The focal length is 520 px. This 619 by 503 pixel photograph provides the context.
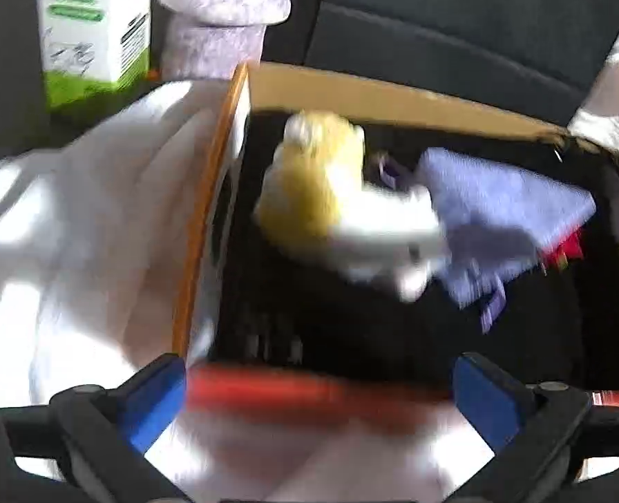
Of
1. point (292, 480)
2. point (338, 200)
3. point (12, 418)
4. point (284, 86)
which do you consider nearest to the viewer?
point (12, 418)

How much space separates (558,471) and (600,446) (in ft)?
0.047

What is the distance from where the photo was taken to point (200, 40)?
406 millimetres

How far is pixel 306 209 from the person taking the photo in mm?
292

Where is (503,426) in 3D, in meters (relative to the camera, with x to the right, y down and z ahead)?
(0.042, 0.038, 0.101)

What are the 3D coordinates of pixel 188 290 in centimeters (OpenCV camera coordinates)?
(-5.6, 1.8, 23.5)

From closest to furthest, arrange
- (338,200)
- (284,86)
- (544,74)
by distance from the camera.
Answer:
(338,200)
(284,86)
(544,74)

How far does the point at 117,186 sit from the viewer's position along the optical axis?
28.2 cm

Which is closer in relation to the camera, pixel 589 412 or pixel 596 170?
pixel 589 412

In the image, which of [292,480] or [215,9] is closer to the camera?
[292,480]

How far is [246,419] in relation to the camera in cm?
25.6

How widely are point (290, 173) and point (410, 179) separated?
0.284 feet

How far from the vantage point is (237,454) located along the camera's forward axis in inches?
9.93

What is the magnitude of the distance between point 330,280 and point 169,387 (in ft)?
0.662

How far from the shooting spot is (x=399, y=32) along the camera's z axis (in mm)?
386

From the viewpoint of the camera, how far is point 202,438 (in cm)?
25.6

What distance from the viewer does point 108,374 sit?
0.817 feet

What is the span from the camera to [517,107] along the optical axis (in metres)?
0.416

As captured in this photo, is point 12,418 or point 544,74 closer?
point 12,418

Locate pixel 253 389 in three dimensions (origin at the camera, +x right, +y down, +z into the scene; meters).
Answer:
(-0.024, 0.060, 0.218)

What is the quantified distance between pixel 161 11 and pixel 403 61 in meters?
0.223

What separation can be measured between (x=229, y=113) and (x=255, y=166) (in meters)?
0.051

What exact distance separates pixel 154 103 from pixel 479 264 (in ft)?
0.764
